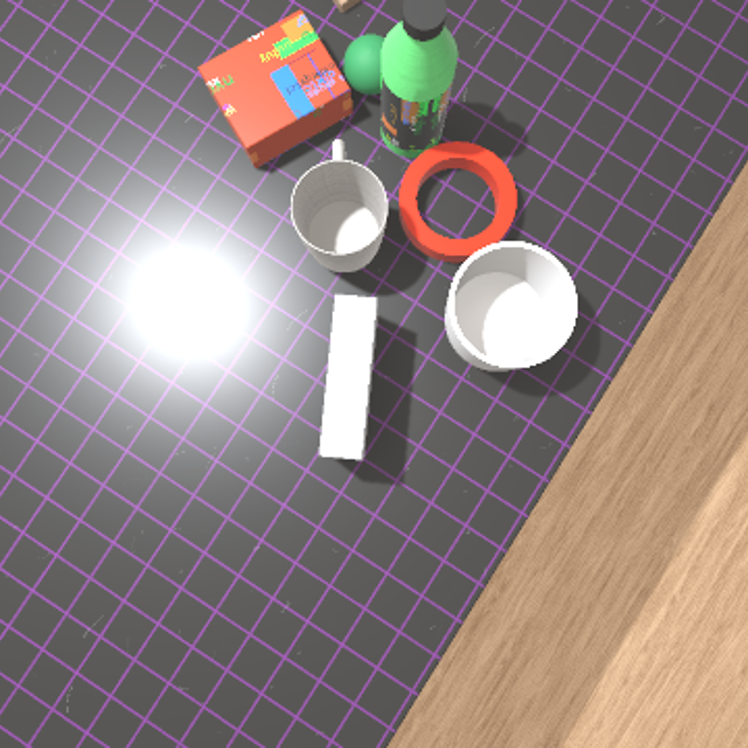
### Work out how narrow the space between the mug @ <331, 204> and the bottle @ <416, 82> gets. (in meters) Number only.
0.043

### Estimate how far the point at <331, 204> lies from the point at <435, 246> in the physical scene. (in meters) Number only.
0.105

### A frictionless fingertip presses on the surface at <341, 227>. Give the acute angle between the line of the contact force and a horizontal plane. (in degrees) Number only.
90

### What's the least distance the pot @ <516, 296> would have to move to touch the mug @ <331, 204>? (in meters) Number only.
0.069

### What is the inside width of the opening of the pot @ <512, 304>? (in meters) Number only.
0.096

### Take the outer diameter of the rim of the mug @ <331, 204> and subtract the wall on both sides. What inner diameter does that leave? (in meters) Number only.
0.076

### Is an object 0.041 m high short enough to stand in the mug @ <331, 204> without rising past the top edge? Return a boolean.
true

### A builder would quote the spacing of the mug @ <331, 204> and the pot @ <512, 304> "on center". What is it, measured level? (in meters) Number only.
0.160

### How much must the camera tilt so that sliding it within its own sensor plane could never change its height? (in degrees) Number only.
5

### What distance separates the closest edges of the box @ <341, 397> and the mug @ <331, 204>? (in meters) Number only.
0.031

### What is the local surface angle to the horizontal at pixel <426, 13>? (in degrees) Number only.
0

